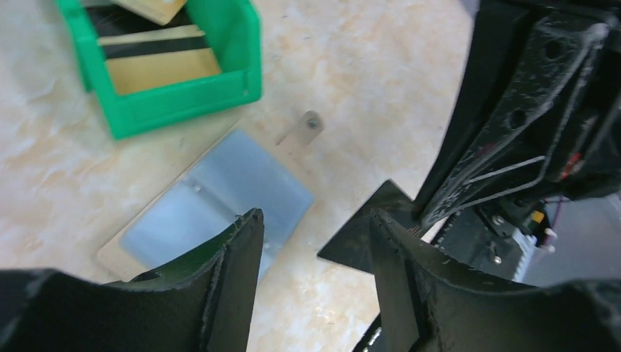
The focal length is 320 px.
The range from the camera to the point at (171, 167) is 0.249 m.
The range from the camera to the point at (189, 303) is 0.065 m.
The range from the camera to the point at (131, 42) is 0.244 m.
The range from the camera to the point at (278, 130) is 0.308 m.
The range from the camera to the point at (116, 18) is 0.242 m.
